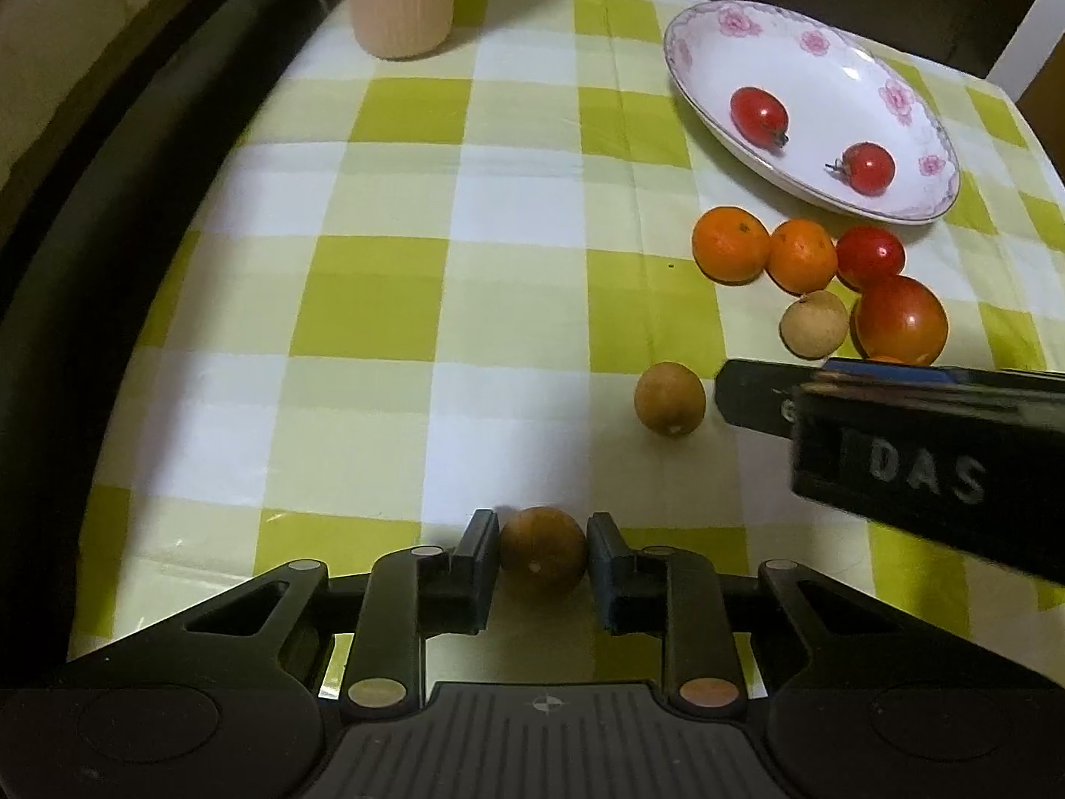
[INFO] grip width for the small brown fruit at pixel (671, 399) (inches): 0.9
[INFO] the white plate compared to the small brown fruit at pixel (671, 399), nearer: small brown fruit
